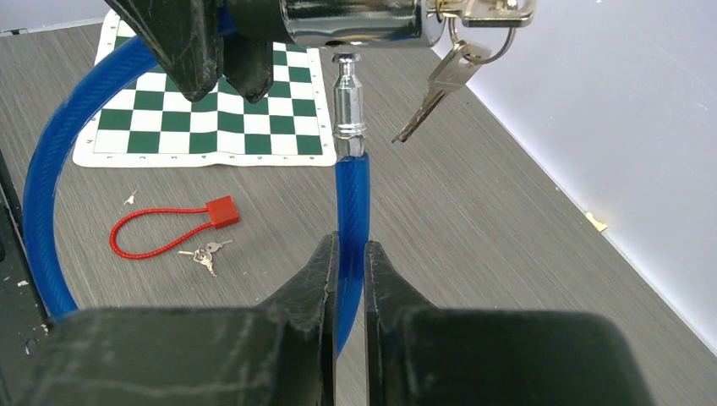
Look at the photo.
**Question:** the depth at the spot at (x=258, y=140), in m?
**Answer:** About 0.527 metres.

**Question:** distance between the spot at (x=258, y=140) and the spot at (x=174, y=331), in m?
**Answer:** About 0.522 metres.

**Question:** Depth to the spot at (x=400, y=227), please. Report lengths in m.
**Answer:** About 0.518 metres.

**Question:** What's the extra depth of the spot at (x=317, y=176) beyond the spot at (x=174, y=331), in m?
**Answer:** About 0.492 metres.

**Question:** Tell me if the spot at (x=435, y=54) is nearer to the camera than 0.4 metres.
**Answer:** No.

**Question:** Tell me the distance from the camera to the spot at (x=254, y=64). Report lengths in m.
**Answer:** About 0.126 metres.

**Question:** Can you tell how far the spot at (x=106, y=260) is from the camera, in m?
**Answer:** About 0.401 metres.

